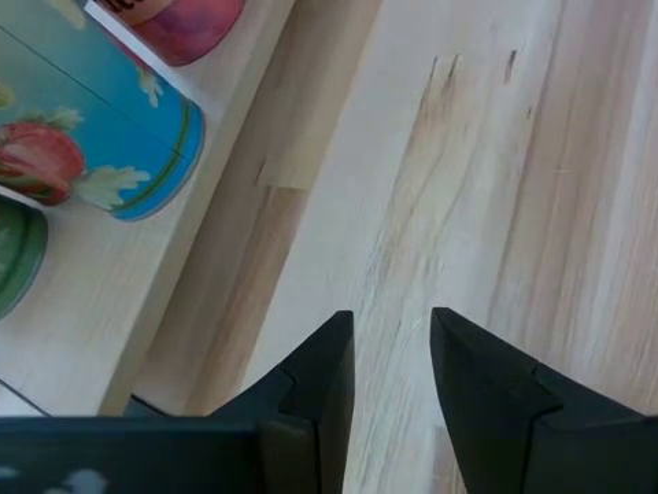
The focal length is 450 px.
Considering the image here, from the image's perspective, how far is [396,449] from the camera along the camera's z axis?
0.158 m

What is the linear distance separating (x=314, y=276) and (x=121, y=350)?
0.085 m

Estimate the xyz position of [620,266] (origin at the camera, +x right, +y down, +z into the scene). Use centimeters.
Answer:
(9.8, 0.7, 14.4)

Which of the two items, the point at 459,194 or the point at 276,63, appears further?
the point at 276,63

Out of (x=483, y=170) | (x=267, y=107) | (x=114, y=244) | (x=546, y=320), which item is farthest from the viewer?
(x=267, y=107)

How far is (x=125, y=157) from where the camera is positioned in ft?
0.587

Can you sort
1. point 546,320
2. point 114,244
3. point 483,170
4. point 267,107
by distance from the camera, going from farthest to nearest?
point 267,107
point 114,244
point 483,170
point 546,320

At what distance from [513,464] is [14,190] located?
261mm

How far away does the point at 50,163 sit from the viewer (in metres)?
0.168

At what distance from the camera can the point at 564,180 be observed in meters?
0.163

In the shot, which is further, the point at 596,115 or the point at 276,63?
the point at 276,63

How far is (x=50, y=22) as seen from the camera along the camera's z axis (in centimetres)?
14.7

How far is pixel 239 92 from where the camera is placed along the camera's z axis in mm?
210

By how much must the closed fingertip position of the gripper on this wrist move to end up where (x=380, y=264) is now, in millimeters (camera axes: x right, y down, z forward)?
(7, -13, 80)

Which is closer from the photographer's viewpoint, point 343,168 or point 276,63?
point 343,168

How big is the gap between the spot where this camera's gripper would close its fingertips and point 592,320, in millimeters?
80

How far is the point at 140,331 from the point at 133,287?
1.9cm

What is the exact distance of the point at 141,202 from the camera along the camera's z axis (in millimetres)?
196

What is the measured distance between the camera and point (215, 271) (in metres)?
0.236

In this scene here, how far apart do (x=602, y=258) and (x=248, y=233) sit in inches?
6.33

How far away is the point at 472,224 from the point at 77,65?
0.154 meters

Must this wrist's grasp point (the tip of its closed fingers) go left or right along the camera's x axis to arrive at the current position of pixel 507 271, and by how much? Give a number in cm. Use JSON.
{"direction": "right", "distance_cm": 5.2}

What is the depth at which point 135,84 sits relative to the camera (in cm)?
17.5

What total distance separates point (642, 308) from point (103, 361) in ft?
0.654

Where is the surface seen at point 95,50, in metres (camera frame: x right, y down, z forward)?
(-0.083, -0.070, 0.160)

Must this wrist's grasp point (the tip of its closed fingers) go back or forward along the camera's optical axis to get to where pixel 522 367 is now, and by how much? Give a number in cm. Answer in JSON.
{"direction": "back", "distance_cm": 3.7}

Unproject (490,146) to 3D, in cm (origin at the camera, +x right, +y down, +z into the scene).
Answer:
(6.8, -4.2, 18.3)
